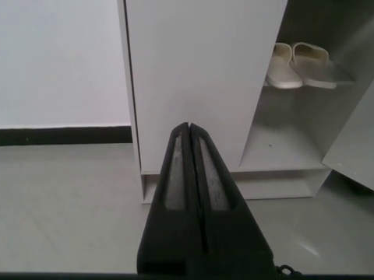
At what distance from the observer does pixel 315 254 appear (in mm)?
671

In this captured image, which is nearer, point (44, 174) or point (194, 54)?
point (194, 54)

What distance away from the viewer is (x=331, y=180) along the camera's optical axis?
2.786ft

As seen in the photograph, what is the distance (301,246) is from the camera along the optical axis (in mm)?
683

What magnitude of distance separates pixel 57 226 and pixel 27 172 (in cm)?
23.5

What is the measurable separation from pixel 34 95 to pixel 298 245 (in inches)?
33.90

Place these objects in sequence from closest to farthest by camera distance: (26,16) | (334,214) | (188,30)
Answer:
(188,30)
(26,16)
(334,214)

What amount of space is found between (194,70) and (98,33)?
13.85 inches

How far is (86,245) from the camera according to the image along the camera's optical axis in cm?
63.2

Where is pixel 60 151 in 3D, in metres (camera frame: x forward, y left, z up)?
(0.843, 0.430, -0.038)

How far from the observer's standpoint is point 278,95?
34.85 inches

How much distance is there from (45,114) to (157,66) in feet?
1.81

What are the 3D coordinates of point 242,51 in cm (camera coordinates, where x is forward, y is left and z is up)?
(43.8, -9.3, 14.8)

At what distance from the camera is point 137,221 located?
0.69m

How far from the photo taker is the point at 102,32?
0.65 meters

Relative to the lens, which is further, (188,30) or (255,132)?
(255,132)

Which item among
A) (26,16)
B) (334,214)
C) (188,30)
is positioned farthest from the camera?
(334,214)

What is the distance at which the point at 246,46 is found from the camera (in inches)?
17.03

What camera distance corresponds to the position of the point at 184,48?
0.42m

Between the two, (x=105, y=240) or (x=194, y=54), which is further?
(x=105, y=240)

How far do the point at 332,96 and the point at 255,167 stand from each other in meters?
0.27

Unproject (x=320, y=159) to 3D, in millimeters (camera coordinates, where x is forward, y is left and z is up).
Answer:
(703, -353, -53)

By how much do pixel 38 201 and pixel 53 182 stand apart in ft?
0.24
